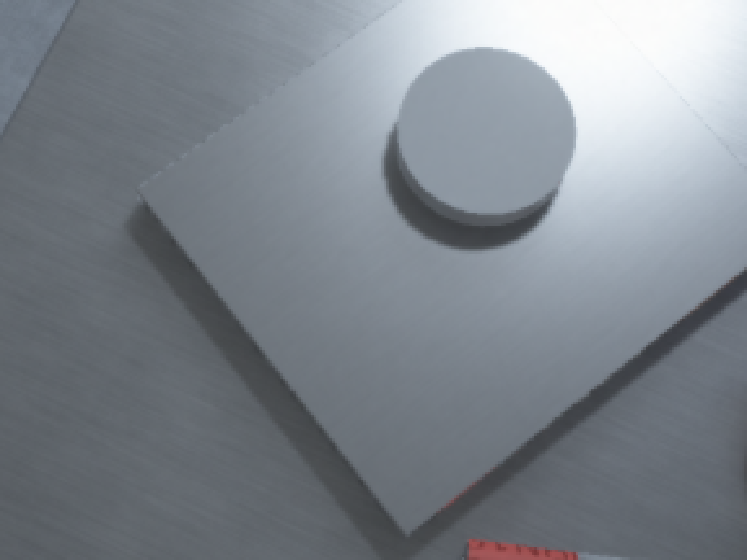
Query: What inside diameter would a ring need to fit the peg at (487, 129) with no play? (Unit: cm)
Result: approx. 4.8cm
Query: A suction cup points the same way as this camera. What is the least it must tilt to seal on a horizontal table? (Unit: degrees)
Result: approx. 16 degrees
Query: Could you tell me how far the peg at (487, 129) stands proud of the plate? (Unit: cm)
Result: approx. 1.0cm
